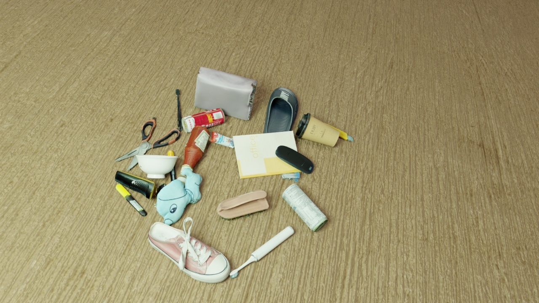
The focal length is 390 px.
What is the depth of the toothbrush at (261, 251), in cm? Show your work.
Opposite edges: (229, 275), (292, 228)
Actual size parallel to the image plane ≈ 21.3 cm
Size in pixels = √((292 - 229)² + (275 - 228)²) = 79 px
Distance = focal length · actual size / size in pixels = 390 · 21.3 / 79 = 105.2 cm
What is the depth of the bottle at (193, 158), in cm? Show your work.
Opposite edges: (204, 127), (182, 182)
Actual size parallel to the image plane ≈ 18.1 cm
Size in pixels = √((204 - 182)² + (182 - 127)²) = 59 px
Distance = focal length · actual size / size in pixels = 390 · 18.1 / 59 = 119.6 cm
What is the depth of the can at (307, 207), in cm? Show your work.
Opposite edges: (287, 187), (322, 226)
Actual size parallel to the image plane ≈ 15.4 cm
Size in pixels = √((322 - 287)² + (226 - 187)²) = 52 px
Distance = focal length · actual size / size in pixels = 390 · 15.4 / 52 = 115.5 cm
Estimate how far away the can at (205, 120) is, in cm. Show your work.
Opposite edges: (181, 126), (224, 114)
Actual size parallel to the image plane ≈ 14.5 cm
Size in pixels = √((224 - 181)² + (126 - 114)²) = 45 px
Distance = focal length · actual size / size in pixels = 390 · 14.5 / 45 = 125.7 cm
